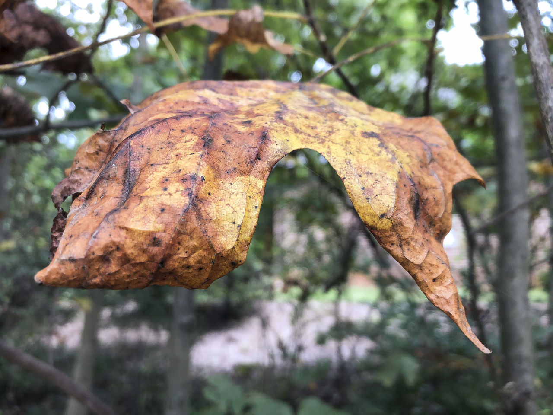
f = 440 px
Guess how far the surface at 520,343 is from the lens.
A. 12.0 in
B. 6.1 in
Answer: A
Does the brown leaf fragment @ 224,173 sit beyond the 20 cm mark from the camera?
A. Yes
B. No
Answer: B
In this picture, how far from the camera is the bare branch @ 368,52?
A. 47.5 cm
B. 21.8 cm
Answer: B
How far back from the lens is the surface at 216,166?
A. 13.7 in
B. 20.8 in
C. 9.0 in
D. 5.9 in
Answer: D
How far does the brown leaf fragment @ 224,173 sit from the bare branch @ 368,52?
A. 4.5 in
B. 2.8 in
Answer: A
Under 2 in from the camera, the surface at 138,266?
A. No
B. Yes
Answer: A
